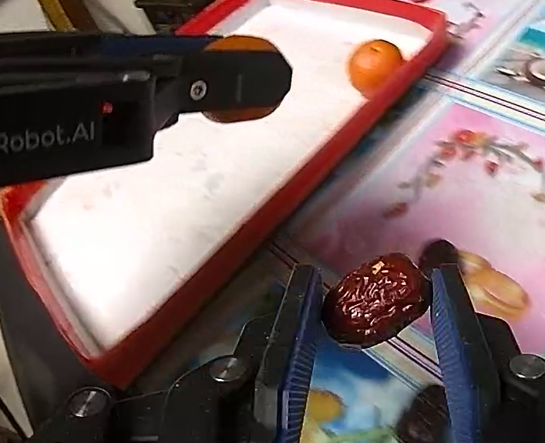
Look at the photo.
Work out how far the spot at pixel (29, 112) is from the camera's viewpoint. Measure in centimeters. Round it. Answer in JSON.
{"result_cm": 8}
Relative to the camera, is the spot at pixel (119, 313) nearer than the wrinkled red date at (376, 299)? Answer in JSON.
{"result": false}
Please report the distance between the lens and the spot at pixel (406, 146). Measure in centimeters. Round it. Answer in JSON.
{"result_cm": 26}
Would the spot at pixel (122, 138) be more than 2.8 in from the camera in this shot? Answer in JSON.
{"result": true}
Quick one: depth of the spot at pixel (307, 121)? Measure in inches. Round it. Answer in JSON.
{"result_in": 12}
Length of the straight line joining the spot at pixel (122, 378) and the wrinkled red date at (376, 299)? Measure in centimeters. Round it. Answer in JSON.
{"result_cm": 15}
